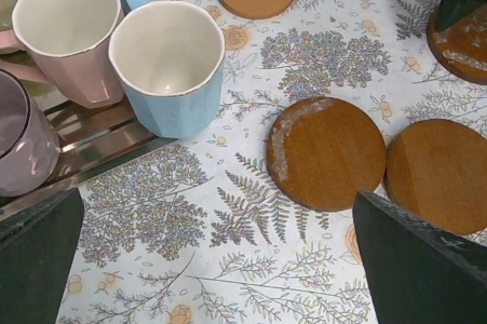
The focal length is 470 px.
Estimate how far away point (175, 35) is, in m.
0.36
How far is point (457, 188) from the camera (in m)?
0.41
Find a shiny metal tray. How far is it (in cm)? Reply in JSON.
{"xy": [105, 137], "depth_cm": 43.8}
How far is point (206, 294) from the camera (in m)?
0.39
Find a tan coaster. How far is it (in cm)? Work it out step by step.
Location: (324, 146)
Edges: (279, 188), (370, 118)
Size in the image = √((370 − 279)² + (188 − 118)²) = 115 px
True size ≈ 11.0 cm
Distance = focal length × true size ÷ size in the image = 470 × 11.0 ÷ 115 = 45.0 cm
